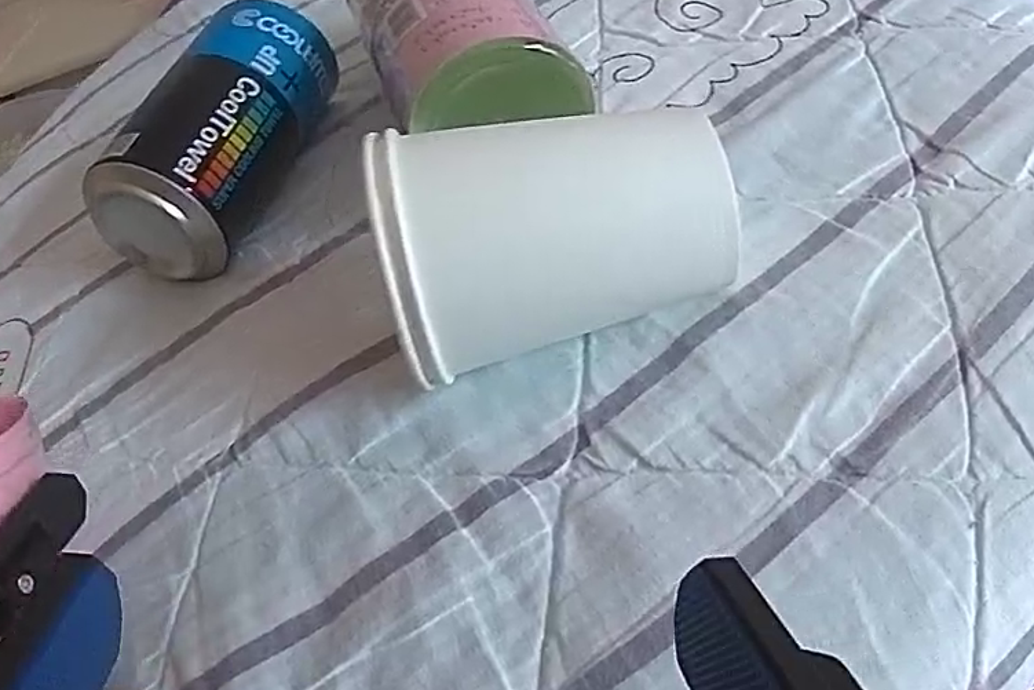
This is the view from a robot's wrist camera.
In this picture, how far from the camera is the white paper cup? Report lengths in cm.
20.6cm
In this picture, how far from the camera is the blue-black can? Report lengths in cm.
30.1cm
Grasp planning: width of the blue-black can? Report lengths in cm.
6.3cm
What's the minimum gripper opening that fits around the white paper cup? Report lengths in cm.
5.7cm
